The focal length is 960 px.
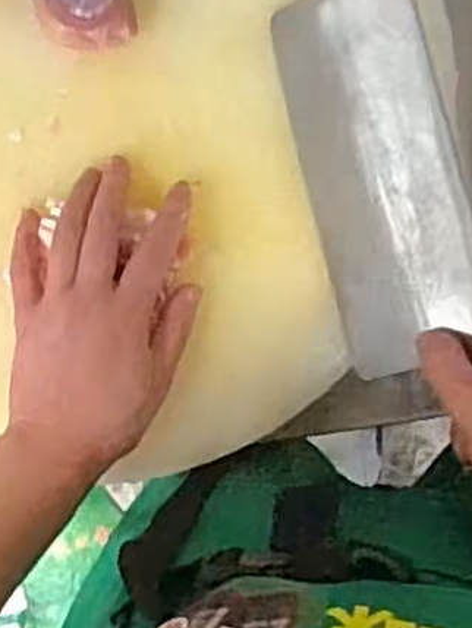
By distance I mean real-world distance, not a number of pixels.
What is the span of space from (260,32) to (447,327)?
210mm

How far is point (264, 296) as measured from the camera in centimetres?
58.7

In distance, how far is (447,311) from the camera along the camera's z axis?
540mm

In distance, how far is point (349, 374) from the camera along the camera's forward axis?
58.1cm

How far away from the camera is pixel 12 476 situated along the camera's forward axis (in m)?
0.489

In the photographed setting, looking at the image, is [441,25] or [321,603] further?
[441,25]

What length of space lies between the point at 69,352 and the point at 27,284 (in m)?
0.055

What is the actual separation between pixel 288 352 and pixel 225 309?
0.046 m

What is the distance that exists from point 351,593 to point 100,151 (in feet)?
1.059

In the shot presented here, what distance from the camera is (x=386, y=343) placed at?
0.571 metres

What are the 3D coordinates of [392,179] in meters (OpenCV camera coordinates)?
(0.088, -0.076, 0.550)

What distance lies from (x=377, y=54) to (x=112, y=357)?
0.739 feet

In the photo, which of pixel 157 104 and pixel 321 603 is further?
pixel 157 104

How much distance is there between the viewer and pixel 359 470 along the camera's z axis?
4.726ft

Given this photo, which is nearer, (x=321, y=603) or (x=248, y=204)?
(x=321, y=603)

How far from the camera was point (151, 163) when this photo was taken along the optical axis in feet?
1.938

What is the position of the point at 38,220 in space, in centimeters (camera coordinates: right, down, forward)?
(-12.2, -5.8, 58.4)

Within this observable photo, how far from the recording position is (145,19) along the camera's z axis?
23.29 inches

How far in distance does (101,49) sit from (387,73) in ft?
0.575

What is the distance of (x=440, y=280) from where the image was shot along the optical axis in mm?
541

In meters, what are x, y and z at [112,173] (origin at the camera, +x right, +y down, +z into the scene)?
(-0.075, -0.085, 0.576)
